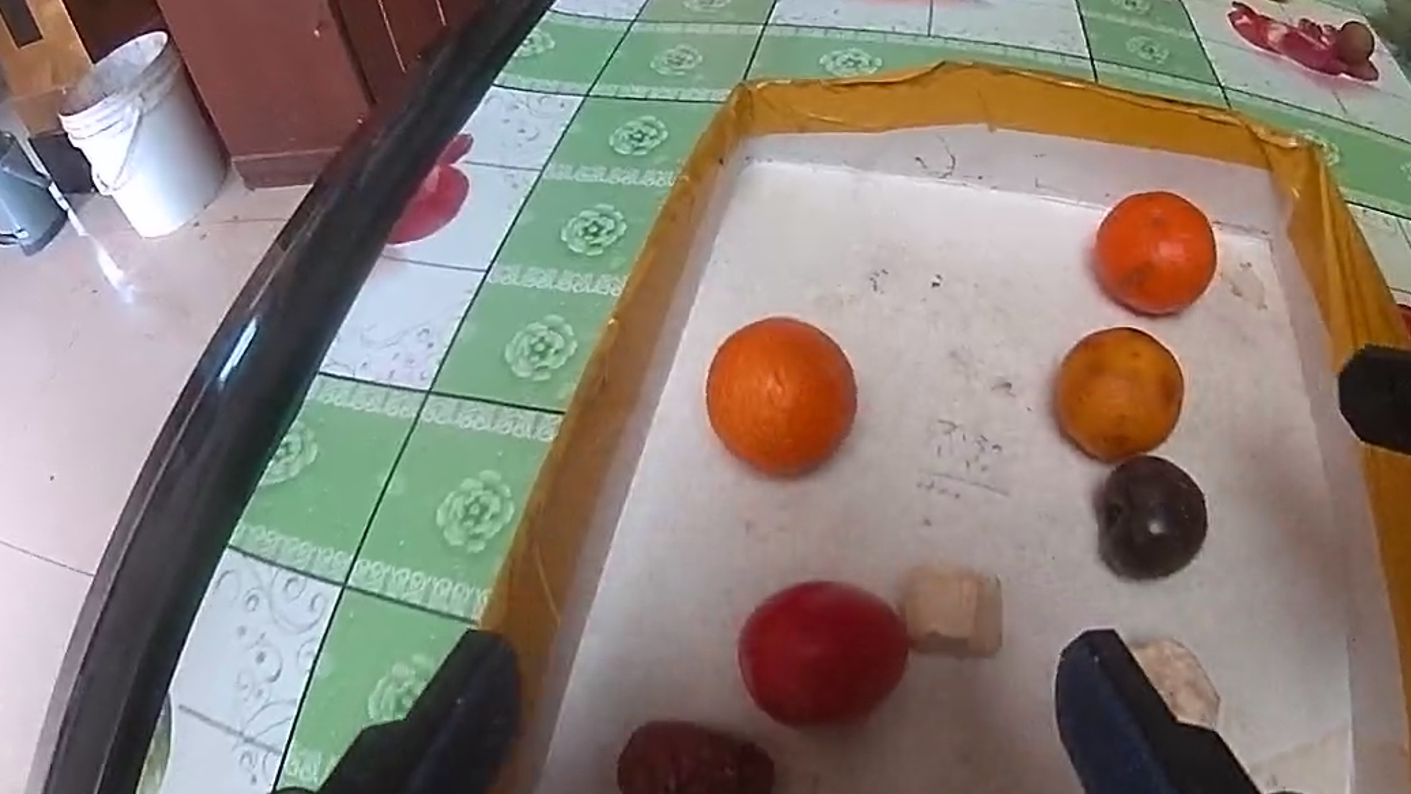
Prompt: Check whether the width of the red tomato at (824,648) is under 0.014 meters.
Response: no

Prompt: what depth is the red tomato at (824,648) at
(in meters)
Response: 0.149

